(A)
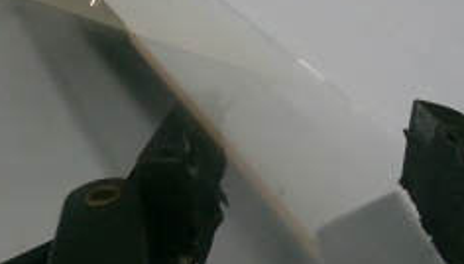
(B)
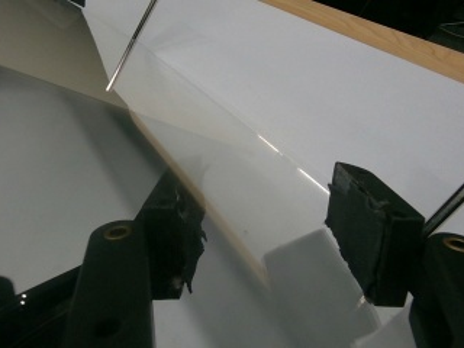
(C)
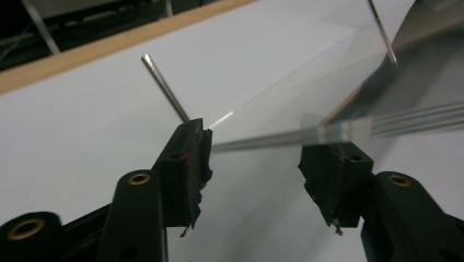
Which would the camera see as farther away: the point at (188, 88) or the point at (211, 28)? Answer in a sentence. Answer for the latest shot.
Checking the point at (188, 88) against the point at (211, 28), the farther from the camera turns out to be the point at (211, 28).
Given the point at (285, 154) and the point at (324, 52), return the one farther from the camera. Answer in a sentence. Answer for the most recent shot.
Of the pair the point at (285, 154) and the point at (324, 52), the one farther out is the point at (324, 52).
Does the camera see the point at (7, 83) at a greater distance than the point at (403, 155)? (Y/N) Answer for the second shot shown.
Y
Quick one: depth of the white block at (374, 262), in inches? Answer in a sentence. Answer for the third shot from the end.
The z-distance from the camera to the white block at (374, 262) is 5.9 inches.
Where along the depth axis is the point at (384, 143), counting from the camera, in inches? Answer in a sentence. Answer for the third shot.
The point at (384, 143) is at a depth of 7.3 inches.
